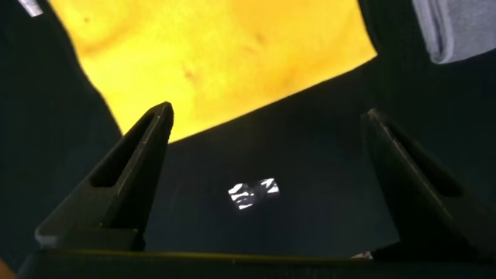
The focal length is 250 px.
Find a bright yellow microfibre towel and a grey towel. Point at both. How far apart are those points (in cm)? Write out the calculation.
Bright yellow microfibre towel: pixel (218, 56), depth ≈ 26.3 cm
Grey towel: pixel (457, 22), depth ≈ 20.0 cm
Difference in the image plane ≈ 19.9 cm
Depth difference = 26.3 - 20.0 = 6.3 cm
Distance = √(difference in the image plane² + depth difference²) = √(19.9² + 6.3²) = 20.9 cm
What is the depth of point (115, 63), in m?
0.278
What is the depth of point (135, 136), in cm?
9.8
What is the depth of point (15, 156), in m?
0.340
